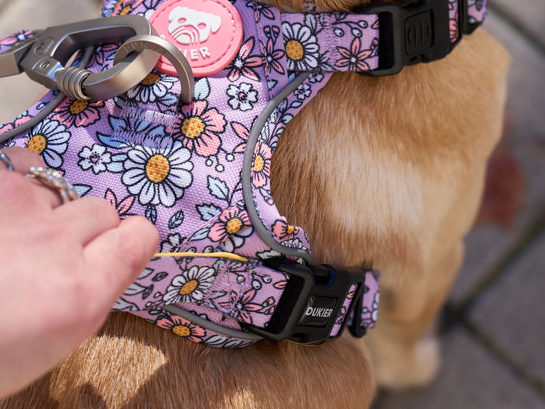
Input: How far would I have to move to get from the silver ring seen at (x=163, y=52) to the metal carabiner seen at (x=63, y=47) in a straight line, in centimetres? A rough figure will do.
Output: 6 centimetres
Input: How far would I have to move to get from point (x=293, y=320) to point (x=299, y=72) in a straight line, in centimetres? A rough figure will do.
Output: 12 centimetres
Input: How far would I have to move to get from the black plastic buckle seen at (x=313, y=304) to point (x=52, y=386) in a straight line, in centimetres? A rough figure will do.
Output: 13 centimetres
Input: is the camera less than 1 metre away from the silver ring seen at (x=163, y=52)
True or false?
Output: True
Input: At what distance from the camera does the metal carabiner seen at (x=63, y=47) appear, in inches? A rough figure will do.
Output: 18 inches
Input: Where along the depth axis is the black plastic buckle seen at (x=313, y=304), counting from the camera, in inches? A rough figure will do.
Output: 18 inches
